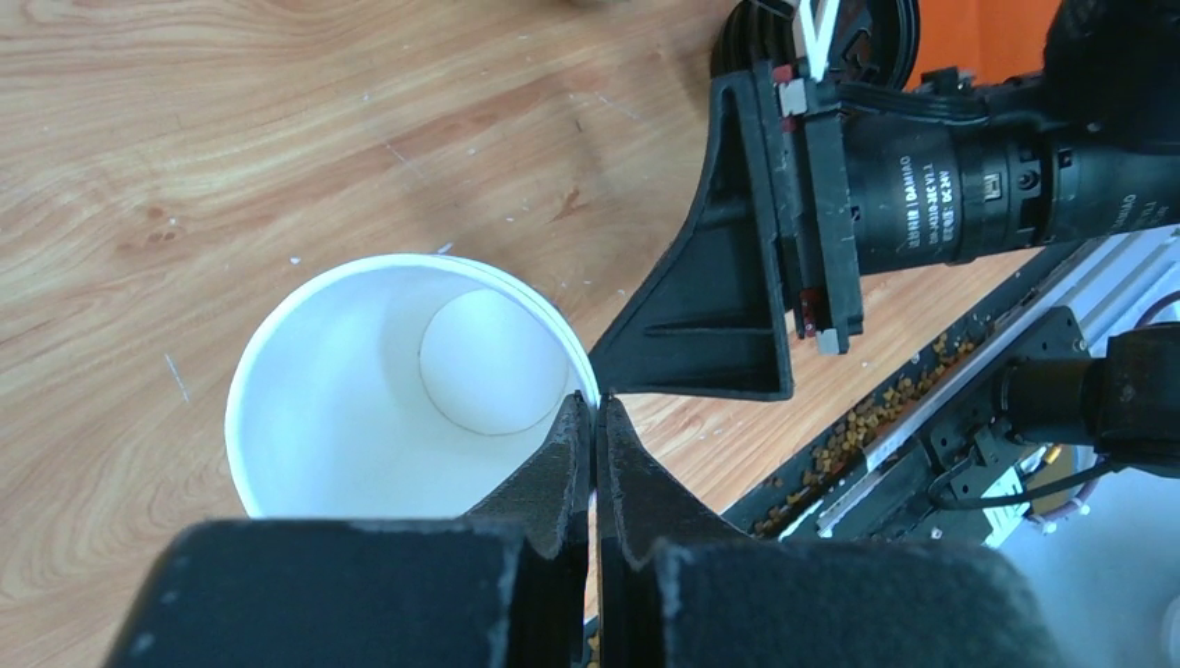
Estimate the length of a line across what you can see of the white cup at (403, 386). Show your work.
Actual size ≈ 8.4 cm
Edges: (231, 386), (596, 386)
Apparent size = 596 - 231 = 365 px
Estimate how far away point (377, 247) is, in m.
0.296
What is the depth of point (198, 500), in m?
0.260
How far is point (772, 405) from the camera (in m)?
0.382
